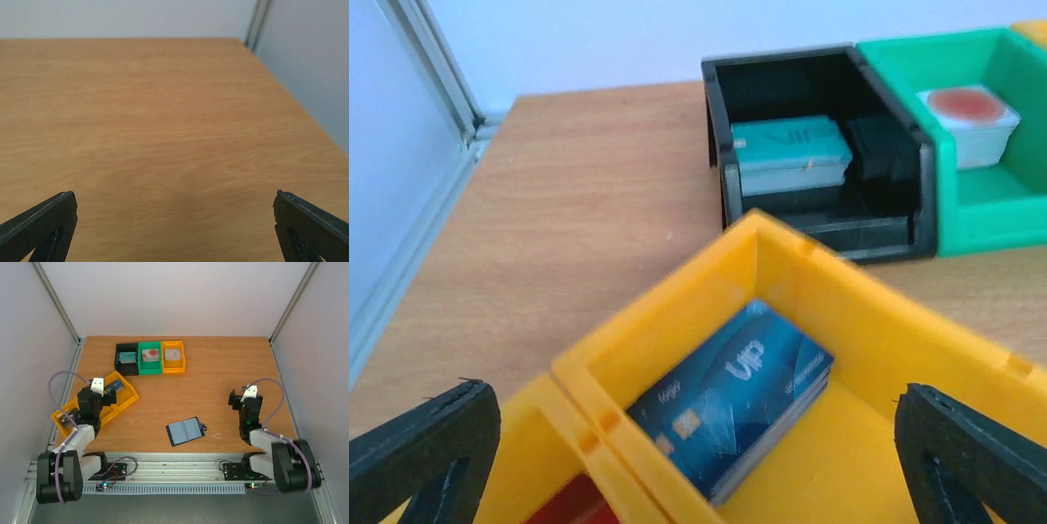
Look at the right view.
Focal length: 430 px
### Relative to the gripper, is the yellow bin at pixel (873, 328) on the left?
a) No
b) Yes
a

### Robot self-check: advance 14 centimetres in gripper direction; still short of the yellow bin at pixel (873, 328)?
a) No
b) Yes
a

